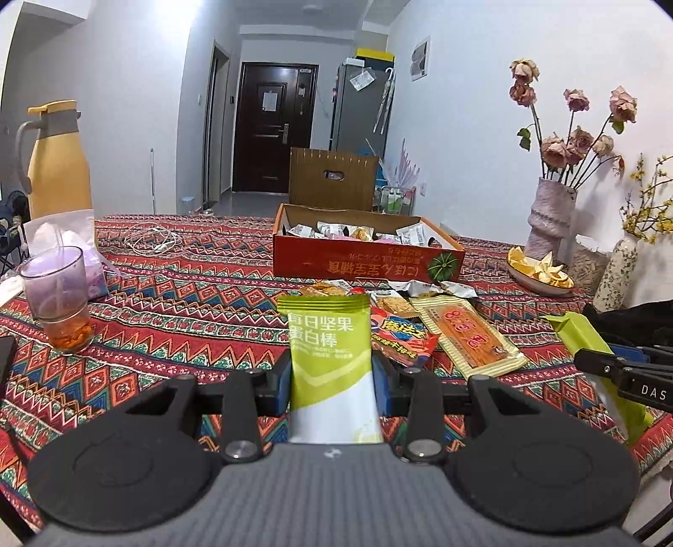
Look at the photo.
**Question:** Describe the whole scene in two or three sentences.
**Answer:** A black gripper is at the front of the view, with a green and white snack packet between its fingers, above a table with a patterned cloth. On the table are an open red box of small packets, more loose snacks, a glass with some amber liquid, a yellow jug and vases of flowers. Behind the table are white walls, a dark door and a tall grey appliance that looks like a fridge.

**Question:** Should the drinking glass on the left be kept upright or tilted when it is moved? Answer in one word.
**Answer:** Upright

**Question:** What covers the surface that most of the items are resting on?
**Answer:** A patterned, mostly red tablecloth

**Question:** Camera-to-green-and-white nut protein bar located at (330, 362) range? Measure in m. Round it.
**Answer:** Measured from the camera, the green-and-white nut protein bar located at (330, 362) is 0.14 m away.

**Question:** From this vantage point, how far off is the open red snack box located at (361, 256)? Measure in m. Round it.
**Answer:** Judging by eye, the open red snack box located at (361, 256) is 0.50 m from the camera.

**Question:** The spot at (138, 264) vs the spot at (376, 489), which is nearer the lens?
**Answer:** Of the spot at (138, 264) and the spot at (376, 489), the lower depth value goes to the spot at (376, 489).

